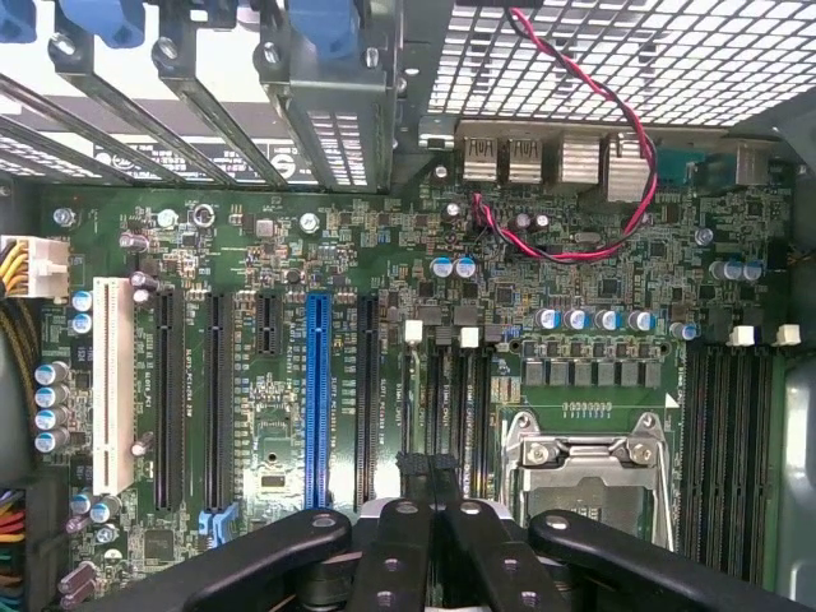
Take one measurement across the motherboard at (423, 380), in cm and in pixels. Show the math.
Physical span ≈ 30.9 cm
Opposite edges: (64, 391), (778, 370)
Apparent span = √((778 - 64)² + (391 - 370)²) = 714 px
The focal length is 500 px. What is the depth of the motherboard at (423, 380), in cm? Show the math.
Depth = focal length · physical span / apparent span = 500 · 30.9 / 714 = 21.6 cm
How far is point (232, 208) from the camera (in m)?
0.209
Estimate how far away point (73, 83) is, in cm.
10.7
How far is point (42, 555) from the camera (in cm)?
19.1
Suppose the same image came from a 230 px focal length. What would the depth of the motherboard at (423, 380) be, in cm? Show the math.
Depth = focal length · physical span / apparent span = 230 · 30.9 / 714 = 10.0 cm
